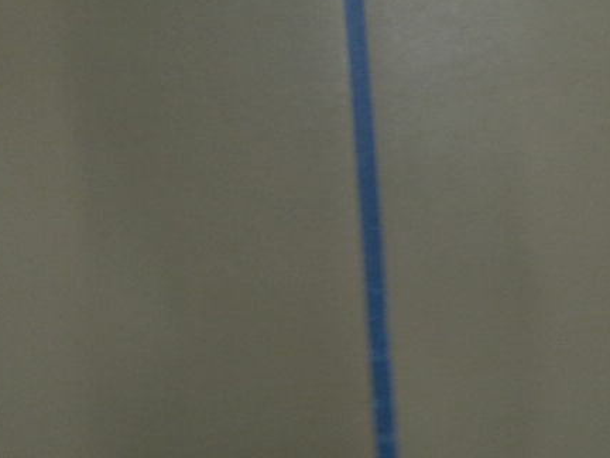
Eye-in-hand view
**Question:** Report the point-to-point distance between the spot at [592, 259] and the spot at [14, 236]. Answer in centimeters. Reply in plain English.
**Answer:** The actual distance between the spot at [592, 259] and the spot at [14, 236] is close to 28.2 cm.

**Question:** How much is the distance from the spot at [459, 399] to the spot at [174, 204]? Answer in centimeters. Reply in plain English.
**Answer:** The Euclidean distance from the spot at [459, 399] to the spot at [174, 204] measures 16.7 cm.

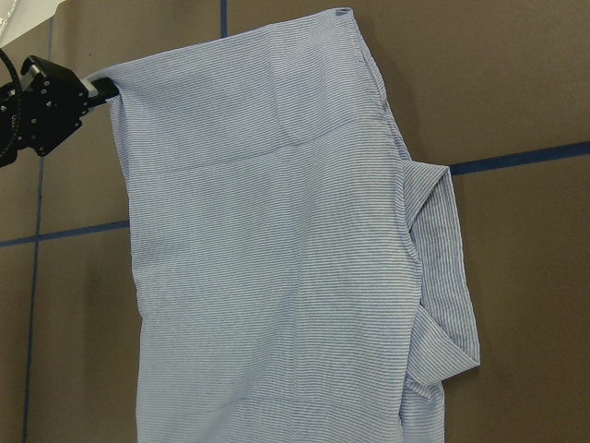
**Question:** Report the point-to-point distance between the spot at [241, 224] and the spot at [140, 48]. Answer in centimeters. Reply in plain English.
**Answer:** The actual distance between the spot at [241, 224] and the spot at [140, 48] is close to 33.2 cm.

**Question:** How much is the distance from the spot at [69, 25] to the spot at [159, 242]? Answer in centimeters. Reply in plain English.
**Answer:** The Euclidean distance from the spot at [69, 25] to the spot at [159, 242] measures 46.0 cm.

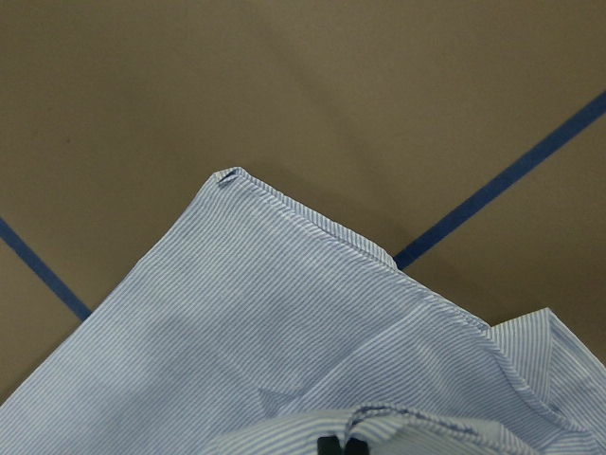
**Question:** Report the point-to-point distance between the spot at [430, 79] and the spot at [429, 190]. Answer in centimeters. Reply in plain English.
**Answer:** The actual distance between the spot at [430, 79] and the spot at [429, 190] is close to 6.2 cm.

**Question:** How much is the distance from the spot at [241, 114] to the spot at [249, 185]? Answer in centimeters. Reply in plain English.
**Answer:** The Euclidean distance from the spot at [241, 114] to the spot at [249, 185] measures 4.3 cm.

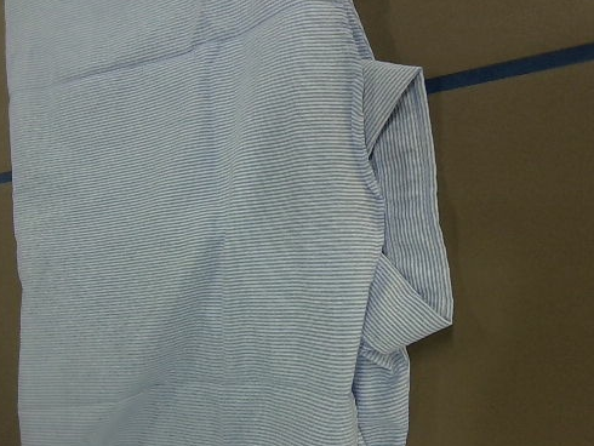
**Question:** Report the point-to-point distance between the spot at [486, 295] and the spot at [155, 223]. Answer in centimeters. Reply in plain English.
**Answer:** The actual distance between the spot at [486, 295] and the spot at [155, 223] is close to 25.5 cm.

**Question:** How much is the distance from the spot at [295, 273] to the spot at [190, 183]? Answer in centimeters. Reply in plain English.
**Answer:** The Euclidean distance from the spot at [295, 273] to the spot at [190, 183] measures 11.5 cm.

